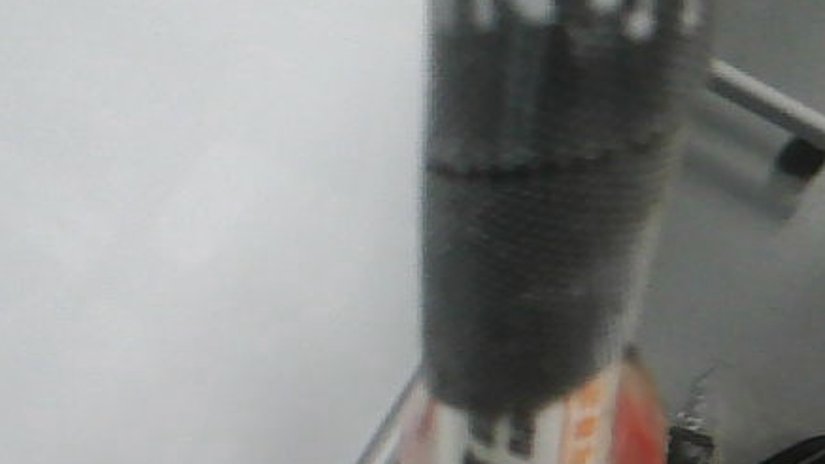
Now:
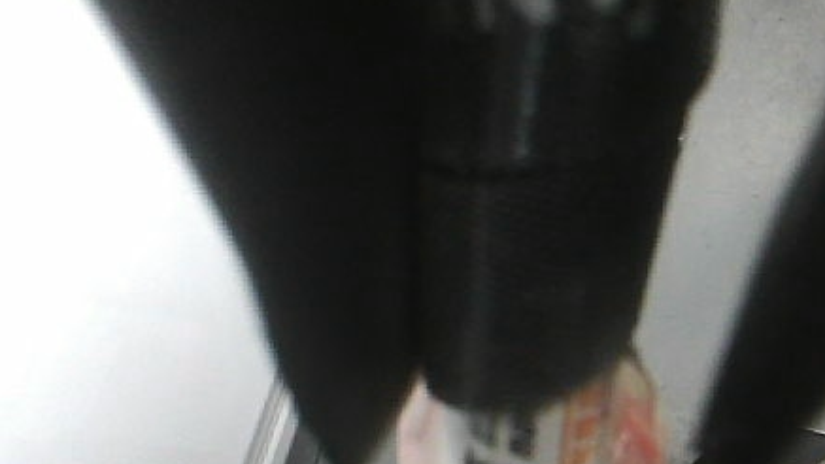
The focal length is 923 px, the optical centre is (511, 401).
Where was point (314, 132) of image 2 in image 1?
moved
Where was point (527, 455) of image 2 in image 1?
moved
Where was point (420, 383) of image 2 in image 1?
moved
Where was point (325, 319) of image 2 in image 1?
moved
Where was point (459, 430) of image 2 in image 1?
moved
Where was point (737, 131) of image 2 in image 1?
out of view
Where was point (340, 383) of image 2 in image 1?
moved
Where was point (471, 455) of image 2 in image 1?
moved
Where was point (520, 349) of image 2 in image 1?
moved
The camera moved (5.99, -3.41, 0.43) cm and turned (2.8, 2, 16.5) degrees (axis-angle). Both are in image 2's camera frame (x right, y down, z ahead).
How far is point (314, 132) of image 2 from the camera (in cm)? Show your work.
Same point in image 1: it moved, so can't triangulate
Estimated depth ≈ 6.1 cm
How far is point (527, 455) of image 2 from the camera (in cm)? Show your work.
Same point in image 1: it moved, so can't triangulate
Estimated depth ≈ 8.0 cm
